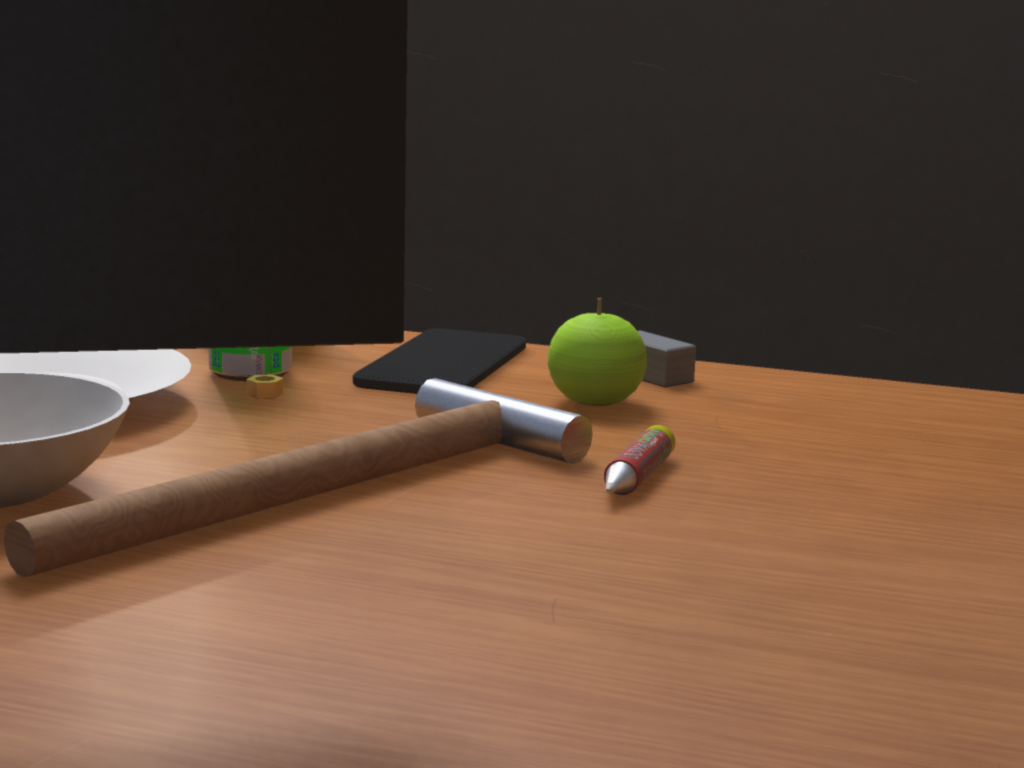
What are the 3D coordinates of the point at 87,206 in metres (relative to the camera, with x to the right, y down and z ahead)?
(-0.154, -0.064, 0.608)

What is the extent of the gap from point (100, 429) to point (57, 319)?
193 mm

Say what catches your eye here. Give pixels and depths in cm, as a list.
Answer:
- hammer [296,475]: 81.3 cm
- marker [639,460]: 85.8 cm

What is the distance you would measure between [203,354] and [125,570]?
412mm

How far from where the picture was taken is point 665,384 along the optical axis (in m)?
1.072

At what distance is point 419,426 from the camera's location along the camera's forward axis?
2.889 feet

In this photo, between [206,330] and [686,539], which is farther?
[686,539]

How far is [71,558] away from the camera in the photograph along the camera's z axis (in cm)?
72.4

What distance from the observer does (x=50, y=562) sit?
715 mm

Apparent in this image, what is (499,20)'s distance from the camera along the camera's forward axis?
1.442 m

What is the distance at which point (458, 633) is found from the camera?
673 mm

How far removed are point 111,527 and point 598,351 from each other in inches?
13.93

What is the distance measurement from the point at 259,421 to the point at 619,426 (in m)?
0.210

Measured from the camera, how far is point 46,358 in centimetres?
106.4

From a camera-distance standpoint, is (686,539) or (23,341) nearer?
(23,341)

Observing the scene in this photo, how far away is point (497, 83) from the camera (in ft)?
4.774

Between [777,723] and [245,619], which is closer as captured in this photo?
[777,723]

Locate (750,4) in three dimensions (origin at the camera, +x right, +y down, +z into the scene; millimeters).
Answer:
(195, -310, 1370)
